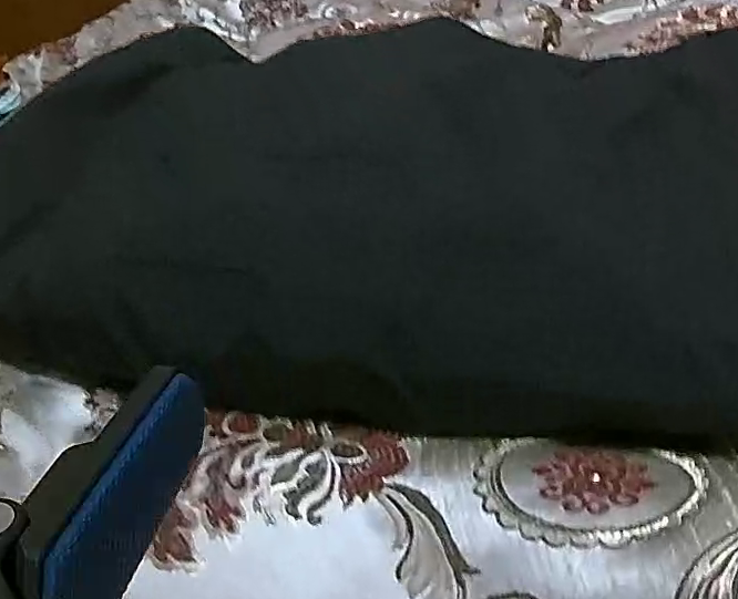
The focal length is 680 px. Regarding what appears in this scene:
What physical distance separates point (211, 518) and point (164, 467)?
192 millimetres

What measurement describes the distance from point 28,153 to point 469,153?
10.94 inches

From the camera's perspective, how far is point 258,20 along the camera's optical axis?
1271 millimetres

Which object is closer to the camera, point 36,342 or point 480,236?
point 480,236

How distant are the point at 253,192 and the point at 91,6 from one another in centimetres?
144.0

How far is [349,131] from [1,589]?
27.3 cm

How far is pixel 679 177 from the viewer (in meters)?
0.256

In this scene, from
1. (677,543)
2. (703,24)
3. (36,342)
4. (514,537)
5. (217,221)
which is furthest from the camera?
(703,24)

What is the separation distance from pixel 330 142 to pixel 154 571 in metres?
0.207

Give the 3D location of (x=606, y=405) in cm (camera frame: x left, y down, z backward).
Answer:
(-8.1, 3.9, -22.6)

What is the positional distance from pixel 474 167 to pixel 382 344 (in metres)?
0.085

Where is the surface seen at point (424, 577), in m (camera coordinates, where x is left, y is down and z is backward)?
(-0.017, 0.105, -0.242)

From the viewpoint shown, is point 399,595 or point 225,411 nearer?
point 399,595

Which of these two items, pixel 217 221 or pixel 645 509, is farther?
pixel 217 221

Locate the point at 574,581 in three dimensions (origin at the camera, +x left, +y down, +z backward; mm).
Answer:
(-65, 98, -211)

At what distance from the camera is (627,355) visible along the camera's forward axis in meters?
0.222

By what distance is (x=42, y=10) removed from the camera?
4.260 feet

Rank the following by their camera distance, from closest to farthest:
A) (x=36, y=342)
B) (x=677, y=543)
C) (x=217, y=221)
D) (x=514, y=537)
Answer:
1. (x=677, y=543)
2. (x=514, y=537)
3. (x=217, y=221)
4. (x=36, y=342)

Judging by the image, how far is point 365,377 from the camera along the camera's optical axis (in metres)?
0.260

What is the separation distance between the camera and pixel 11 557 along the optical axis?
73mm

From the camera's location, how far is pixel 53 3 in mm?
1325

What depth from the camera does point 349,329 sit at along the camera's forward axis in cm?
25.7

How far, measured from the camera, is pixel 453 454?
0.872 feet
